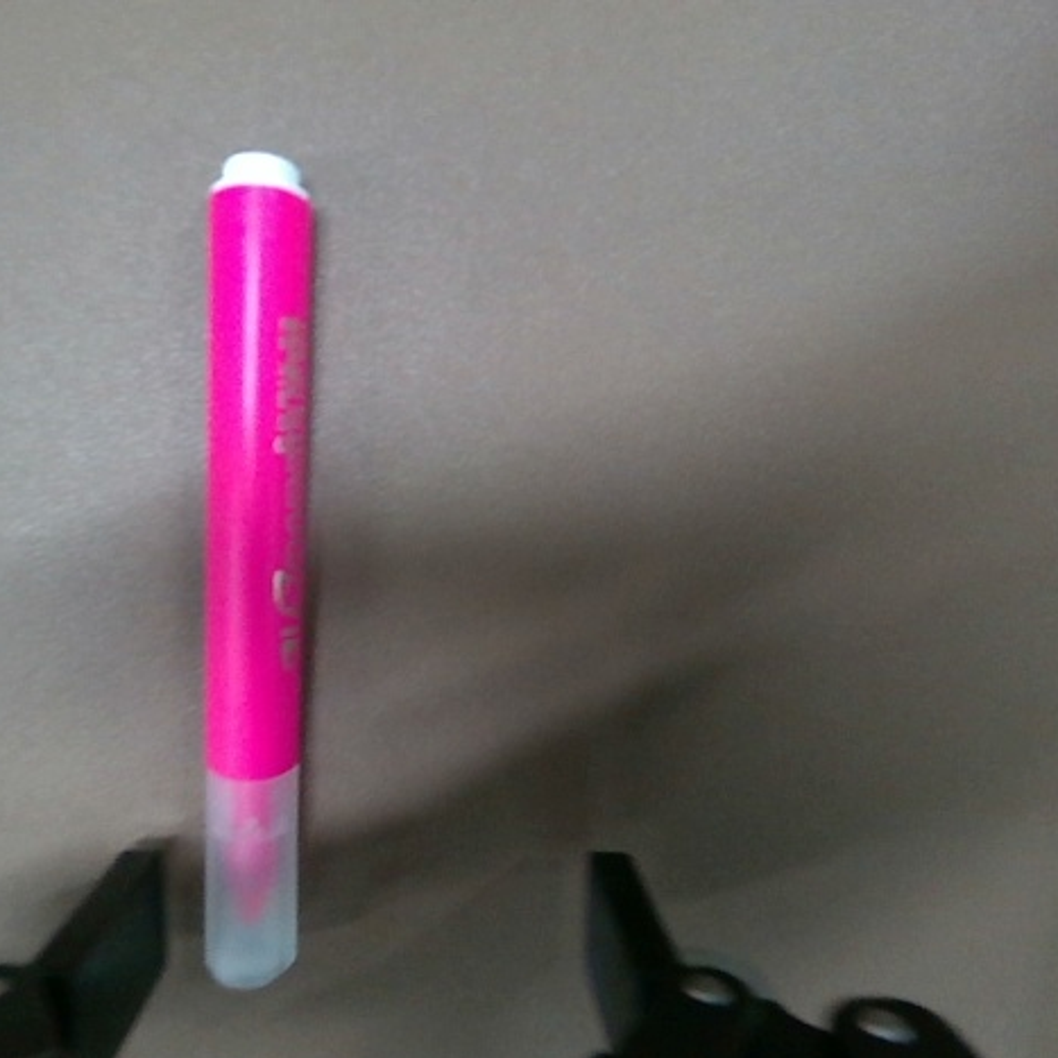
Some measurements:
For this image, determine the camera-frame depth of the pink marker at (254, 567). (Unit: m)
0.132
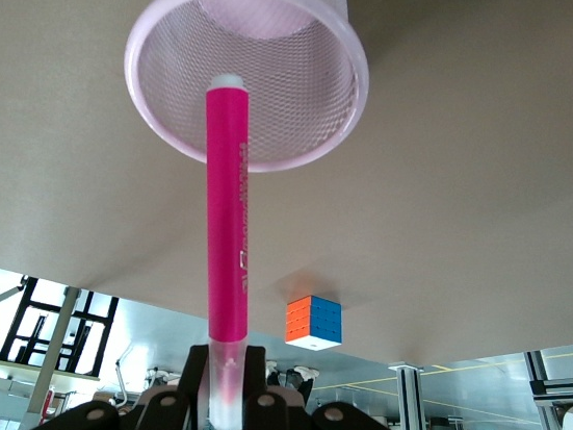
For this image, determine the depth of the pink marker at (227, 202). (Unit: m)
0.136
